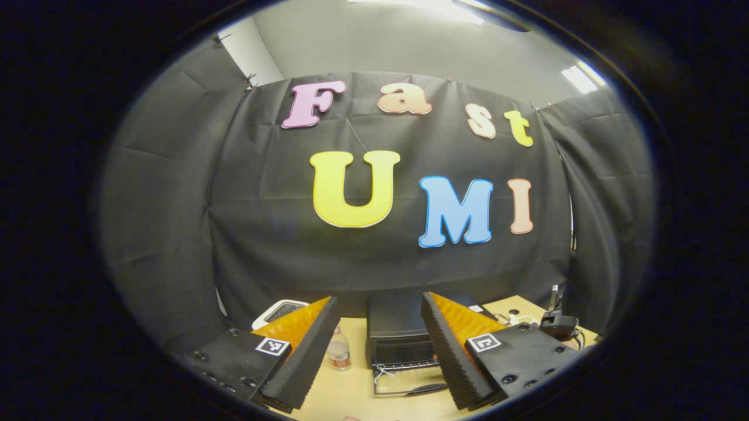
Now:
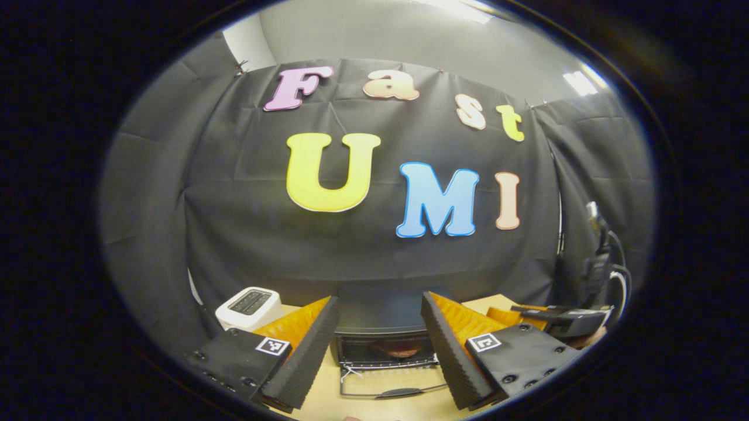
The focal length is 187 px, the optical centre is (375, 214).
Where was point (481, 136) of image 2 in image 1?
[493, 145]
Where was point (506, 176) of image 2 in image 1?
[518, 183]
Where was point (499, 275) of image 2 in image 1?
[515, 277]
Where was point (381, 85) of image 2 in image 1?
[394, 99]
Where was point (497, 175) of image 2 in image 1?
[510, 182]
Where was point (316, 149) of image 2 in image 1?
[340, 168]
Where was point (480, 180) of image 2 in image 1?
[494, 188]
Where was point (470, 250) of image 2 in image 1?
[488, 256]
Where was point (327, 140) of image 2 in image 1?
[349, 158]
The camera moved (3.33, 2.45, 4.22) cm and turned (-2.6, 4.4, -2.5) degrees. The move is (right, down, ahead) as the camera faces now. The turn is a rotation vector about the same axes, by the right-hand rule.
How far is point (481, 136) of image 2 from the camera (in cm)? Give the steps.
Same point in image 1: (493, 145)
Lens distortion: too large to triangulate
Depth by eye ~ 70.0 cm
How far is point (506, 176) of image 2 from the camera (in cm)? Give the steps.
Same point in image 1: (518, 183)
Lens distortion: too large to triangulate
Depth by eye ~ 71.9 cm
